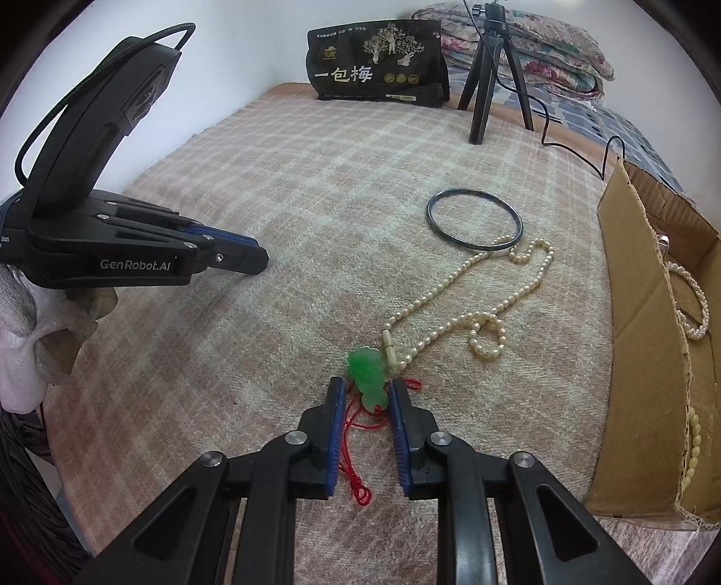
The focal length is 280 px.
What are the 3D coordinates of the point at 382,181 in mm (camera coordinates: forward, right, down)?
(208, 16, -107)

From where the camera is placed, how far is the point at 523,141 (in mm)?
248

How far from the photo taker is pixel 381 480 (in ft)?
0.33

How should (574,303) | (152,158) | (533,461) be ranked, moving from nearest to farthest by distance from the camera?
(533,461) < (574,303) < (152,158)

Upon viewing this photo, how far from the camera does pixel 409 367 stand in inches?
4.97

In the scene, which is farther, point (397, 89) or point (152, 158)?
point (152, 158)

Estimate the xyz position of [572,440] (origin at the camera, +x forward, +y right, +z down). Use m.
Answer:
(0.094, 0.101, 0.062)

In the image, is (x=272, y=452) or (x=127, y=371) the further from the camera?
(x=127, y=371)

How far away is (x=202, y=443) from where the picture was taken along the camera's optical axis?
11.4 centimetres

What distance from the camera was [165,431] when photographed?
0.12 m

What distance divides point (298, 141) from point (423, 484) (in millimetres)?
337

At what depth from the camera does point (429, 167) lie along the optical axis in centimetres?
21.5

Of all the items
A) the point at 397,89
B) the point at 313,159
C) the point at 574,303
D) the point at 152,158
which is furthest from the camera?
the point at 152,158

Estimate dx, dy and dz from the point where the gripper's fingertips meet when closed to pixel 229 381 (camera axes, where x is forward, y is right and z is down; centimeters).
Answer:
(0.2, -7.1, 0.0)

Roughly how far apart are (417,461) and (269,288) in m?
0.13

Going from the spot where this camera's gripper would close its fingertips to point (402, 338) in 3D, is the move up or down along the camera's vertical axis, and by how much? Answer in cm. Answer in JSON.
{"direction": "up", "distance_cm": 2.4}

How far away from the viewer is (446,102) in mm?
332

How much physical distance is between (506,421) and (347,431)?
7.2 centimetres

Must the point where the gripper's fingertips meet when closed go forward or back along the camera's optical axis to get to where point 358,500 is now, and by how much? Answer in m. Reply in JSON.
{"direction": "back", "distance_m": 0.031}

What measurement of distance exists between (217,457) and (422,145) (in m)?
0.30

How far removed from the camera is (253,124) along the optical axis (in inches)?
13.60

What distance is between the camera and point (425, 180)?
20.4cm

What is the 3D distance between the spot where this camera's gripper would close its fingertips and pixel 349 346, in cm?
2.2

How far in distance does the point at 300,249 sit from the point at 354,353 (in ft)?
0.28

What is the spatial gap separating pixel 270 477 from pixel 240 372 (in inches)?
3.30

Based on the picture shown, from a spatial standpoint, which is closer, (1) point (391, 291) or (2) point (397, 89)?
(1) point (391, 291)

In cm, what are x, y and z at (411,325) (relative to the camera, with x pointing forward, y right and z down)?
(13.7, 2.4, 0.6)
